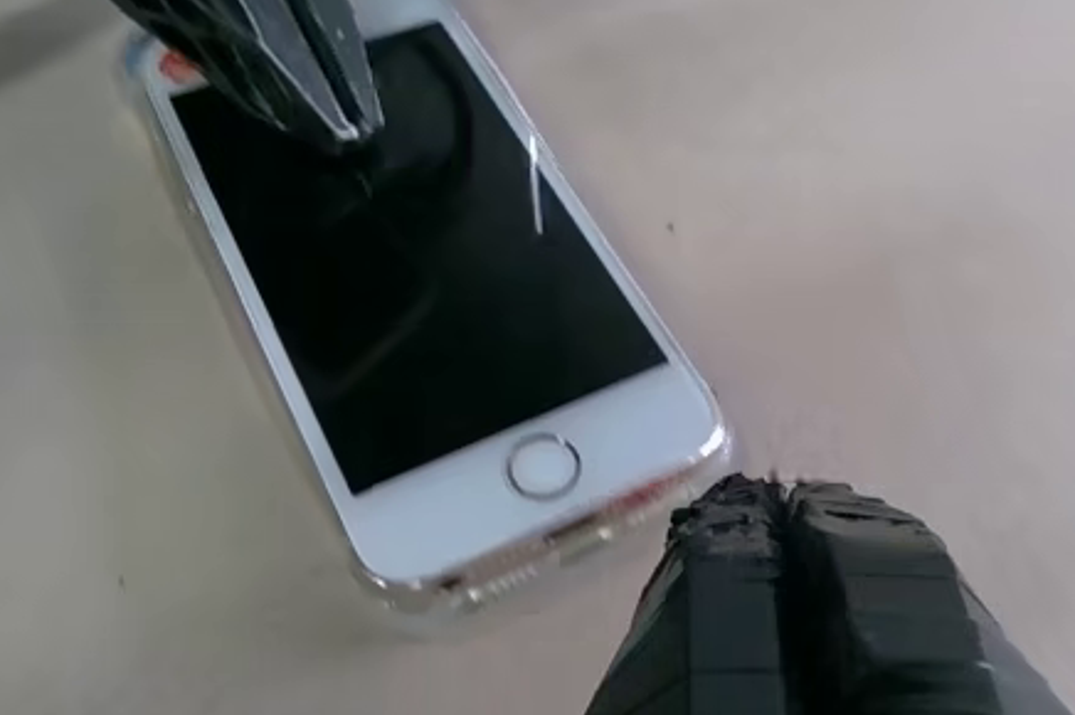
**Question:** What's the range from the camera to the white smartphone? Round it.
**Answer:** 0.15 m

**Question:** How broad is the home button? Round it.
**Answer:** 0.01 m

